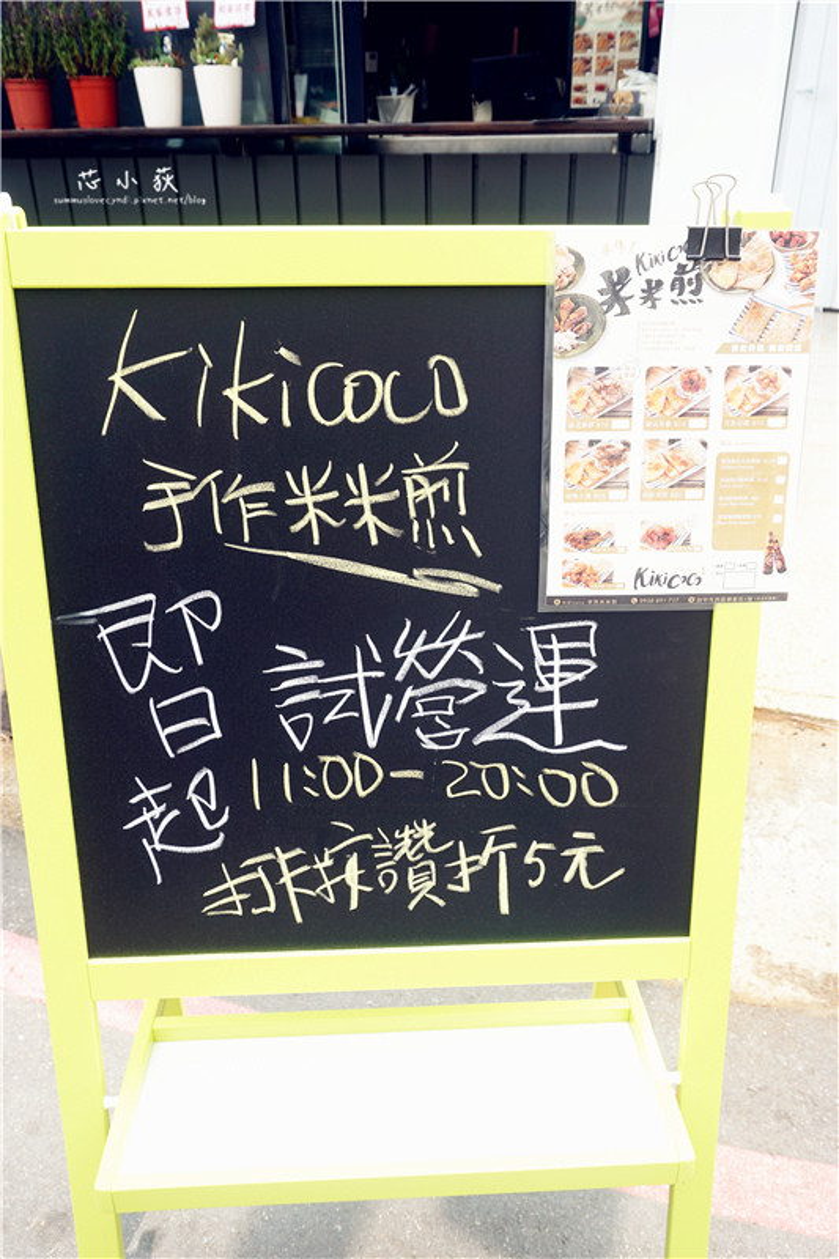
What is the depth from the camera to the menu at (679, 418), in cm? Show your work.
Edge pixels: (679, 229), (679, 604)
Real span parallel to the image plane ~ 21.8 cm
Span in pixels = 604 - 229 = 375 px
Focal length ~ 940 px
Distance = focal length * real span / span in pixels = 940 * 21.8 / 375 = 54.6 cm
